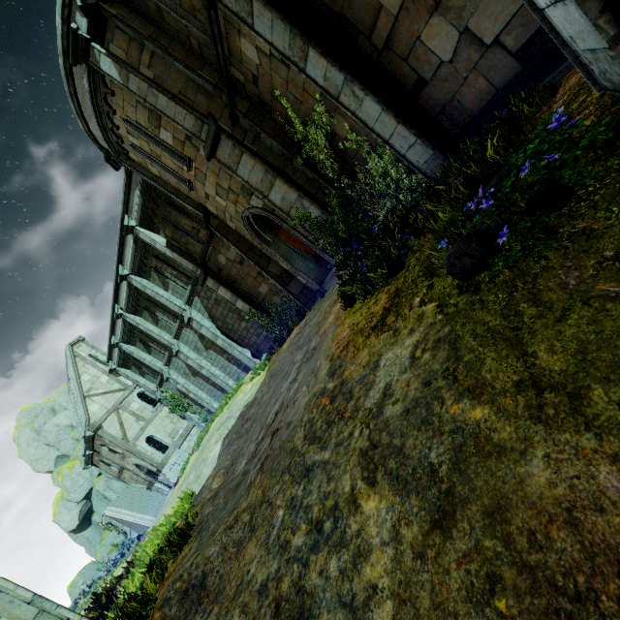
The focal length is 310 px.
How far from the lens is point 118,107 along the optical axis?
9812 millimetres

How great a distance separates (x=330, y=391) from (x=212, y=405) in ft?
70.3

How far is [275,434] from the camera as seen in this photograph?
17.4 ft

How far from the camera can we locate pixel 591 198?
1890mm

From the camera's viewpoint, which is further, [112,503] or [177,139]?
[112,503]

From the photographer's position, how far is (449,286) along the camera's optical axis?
9.04 ft

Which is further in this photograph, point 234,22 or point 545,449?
point 234,22

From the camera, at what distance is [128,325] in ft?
71.0

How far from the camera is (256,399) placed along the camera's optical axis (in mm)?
10711

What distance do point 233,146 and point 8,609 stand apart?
411 inches

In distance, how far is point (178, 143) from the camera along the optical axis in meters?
9.92

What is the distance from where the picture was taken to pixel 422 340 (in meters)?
2.63

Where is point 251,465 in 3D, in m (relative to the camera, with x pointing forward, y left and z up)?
(5.41, 1.02, -2.71)

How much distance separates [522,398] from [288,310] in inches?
552

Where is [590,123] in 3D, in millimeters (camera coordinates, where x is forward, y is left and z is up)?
(2279, -2062, 1371)

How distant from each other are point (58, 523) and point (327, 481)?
4230cm

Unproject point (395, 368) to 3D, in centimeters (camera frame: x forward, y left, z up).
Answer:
(276, -76, -52)

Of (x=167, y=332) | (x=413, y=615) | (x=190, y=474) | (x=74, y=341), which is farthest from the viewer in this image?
(x=74, y=341)

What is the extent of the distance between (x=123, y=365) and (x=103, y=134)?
19.6 meters

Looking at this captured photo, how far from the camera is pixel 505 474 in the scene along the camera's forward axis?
1479mm

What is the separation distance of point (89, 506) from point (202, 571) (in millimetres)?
39555

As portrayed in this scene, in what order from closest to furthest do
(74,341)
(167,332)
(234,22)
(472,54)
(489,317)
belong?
(489,317), (472,54), (234,22), (167,332), (74,341)
